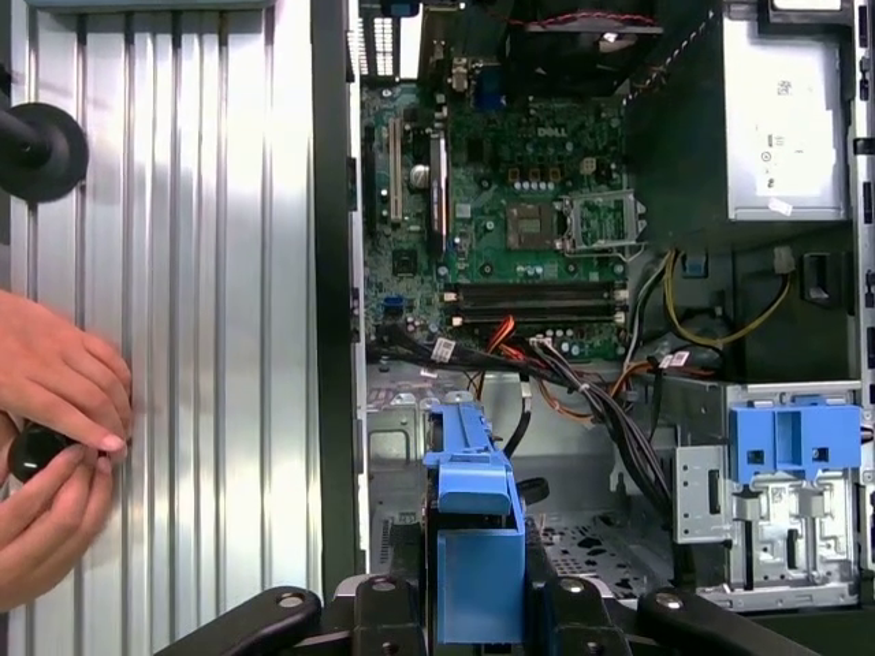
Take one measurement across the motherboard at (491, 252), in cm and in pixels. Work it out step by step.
Actual size: about 20.6 cm
Edges: (484, 340), (504, 105)
Size in the image = sqrt((504 - 484)^2 + (340 - 105)^2) = 236 px
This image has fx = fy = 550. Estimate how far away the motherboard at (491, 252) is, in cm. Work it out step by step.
Distance = focal length * actual size / size in the image = 550 * 20.6 / 236 = 48.0 cm
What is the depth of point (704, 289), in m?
0.497
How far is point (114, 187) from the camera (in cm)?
46.5
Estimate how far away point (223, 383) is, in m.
0.471
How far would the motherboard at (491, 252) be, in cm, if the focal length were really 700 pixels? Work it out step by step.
Distance = focal length * actual size / size in the image = 700 * 20.6 / 236 = 61.1 cm
